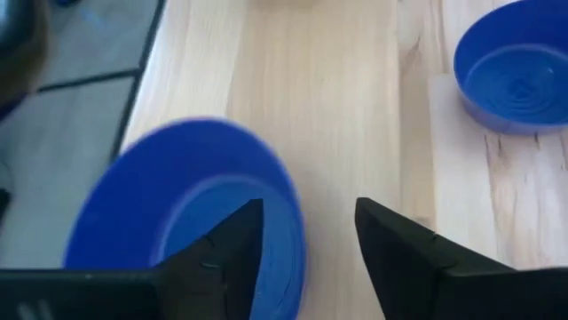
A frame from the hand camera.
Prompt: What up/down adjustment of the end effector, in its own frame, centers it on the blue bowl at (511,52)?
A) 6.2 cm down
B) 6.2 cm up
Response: B

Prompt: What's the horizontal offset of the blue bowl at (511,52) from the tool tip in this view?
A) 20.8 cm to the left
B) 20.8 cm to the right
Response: B

